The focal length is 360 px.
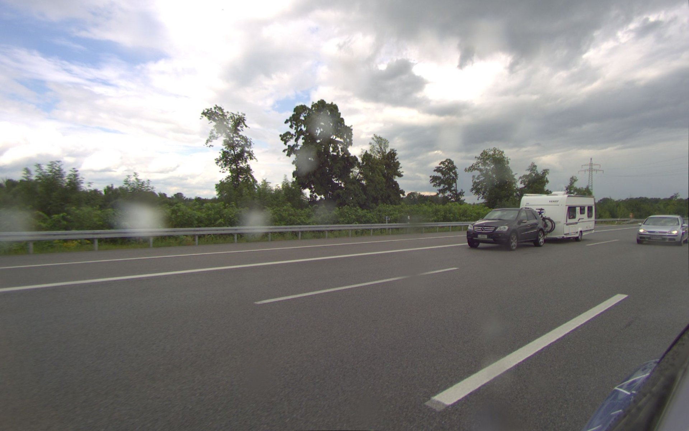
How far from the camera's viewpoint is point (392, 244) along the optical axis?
16.6 m

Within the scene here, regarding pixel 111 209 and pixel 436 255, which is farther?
pixel 111 209

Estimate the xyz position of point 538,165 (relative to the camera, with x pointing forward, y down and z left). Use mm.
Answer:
(73226, -8994, -40709)

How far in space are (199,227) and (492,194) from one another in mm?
53655

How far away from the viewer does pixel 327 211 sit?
3047 cm

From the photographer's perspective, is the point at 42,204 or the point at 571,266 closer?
the point at 571,266

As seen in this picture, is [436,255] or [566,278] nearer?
[566,278]

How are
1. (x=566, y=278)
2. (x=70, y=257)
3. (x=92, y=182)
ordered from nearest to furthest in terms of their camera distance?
(x=566, y=278), (x=70, y=257), (x=92, y=182)

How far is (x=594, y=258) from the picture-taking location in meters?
11.6

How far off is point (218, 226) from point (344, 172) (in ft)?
47.0

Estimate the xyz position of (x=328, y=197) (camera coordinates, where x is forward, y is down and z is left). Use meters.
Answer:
(32.73, -1.29, 1.03)

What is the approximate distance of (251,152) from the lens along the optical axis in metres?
32.0

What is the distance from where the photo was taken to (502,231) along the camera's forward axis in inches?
573

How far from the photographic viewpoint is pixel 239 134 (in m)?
32.0

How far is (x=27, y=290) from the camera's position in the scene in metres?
6.74

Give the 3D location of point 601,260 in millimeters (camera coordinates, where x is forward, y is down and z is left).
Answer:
(10966, 1452, -8070)

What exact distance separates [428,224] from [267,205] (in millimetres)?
13398

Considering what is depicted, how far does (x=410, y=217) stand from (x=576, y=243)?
14.3 m

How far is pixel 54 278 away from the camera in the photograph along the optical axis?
7.73 m

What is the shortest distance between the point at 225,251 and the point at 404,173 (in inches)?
1092

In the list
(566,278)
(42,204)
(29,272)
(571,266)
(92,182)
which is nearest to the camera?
(566,278)

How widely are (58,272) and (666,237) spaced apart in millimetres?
24609

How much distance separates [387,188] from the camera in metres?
38.3
